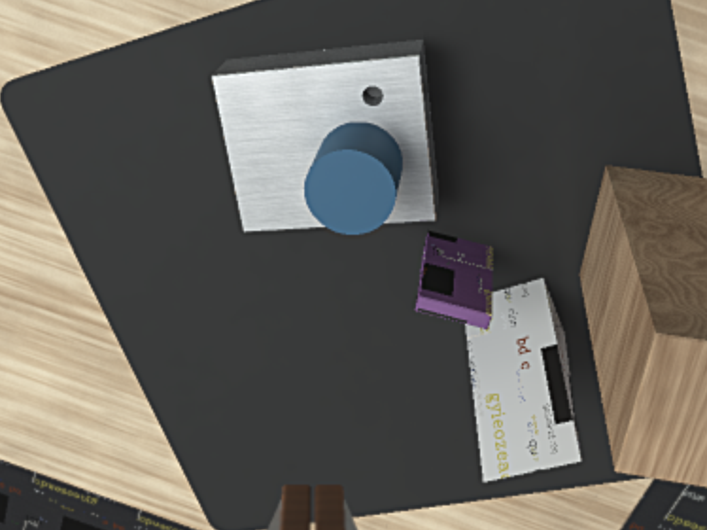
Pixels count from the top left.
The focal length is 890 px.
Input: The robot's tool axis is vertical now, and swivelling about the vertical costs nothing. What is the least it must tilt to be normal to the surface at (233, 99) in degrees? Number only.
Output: 0
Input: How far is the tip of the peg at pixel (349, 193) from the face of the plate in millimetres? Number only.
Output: 39
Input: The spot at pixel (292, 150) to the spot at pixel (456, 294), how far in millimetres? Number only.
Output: 112
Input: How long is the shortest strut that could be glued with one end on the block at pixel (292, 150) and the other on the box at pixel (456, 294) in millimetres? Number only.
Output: 20
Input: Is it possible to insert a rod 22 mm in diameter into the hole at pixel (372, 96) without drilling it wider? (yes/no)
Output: no
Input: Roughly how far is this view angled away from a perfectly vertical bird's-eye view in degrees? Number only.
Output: 30
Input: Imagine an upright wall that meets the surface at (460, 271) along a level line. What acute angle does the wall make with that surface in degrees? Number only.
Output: 0
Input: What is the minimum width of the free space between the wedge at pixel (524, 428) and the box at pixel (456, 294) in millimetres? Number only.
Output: 21
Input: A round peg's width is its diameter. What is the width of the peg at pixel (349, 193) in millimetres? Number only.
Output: 44
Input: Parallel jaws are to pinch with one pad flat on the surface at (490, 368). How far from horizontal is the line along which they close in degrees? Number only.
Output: 19
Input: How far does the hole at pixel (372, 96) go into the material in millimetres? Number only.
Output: 14
